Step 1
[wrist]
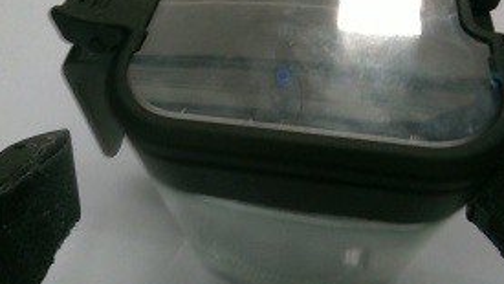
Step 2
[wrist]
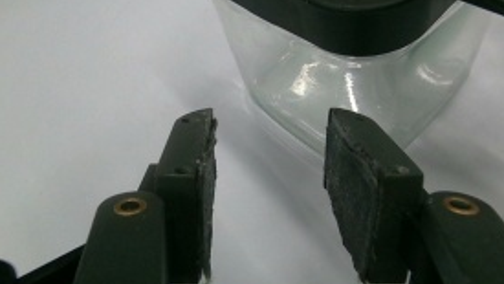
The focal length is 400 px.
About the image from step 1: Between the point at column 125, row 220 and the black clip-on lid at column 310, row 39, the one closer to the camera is the black clip-on lid at column 310, row 39.
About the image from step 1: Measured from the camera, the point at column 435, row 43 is 7.2 centimeters away.
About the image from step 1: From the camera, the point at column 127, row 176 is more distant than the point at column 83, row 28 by 7.8 centimeters.
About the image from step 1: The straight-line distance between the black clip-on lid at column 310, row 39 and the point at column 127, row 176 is 11.1 centimeters.
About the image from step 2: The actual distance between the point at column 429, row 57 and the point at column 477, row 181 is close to 5.6 centimeters.
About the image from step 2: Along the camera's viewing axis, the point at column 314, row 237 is 13.9 centimeters out.
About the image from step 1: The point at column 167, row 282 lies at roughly 13.7 centimeters from the camera.
